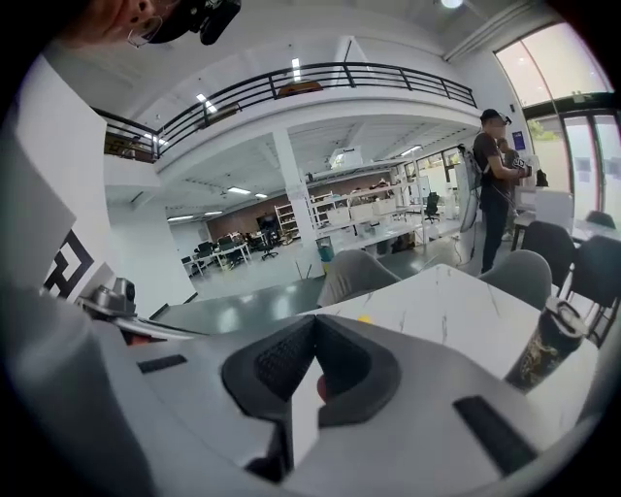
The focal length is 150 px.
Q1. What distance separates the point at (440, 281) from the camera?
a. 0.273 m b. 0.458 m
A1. b

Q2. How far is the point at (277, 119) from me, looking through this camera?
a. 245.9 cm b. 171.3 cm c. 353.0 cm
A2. b

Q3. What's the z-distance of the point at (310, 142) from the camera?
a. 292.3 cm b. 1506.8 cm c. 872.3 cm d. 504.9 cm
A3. a

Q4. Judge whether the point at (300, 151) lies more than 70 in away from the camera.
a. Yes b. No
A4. a

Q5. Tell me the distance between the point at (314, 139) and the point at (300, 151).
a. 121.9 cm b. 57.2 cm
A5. b

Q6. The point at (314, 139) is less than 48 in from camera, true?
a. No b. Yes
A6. a

